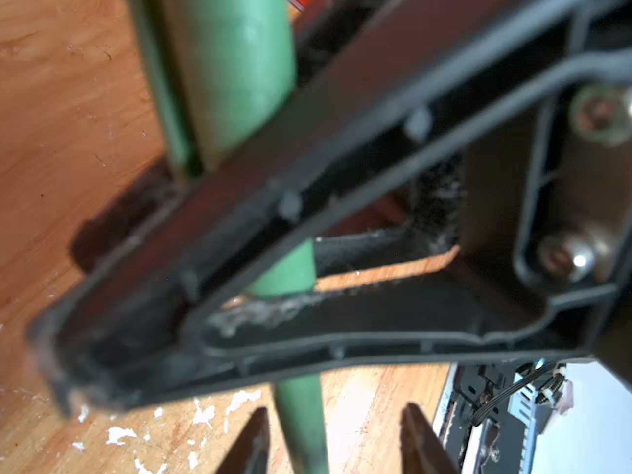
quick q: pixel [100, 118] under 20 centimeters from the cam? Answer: No.
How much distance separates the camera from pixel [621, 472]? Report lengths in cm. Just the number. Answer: 40.6
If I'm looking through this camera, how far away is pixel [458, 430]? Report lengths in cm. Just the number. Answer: 35.3
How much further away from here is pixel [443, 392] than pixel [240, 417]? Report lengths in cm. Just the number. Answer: 7.6
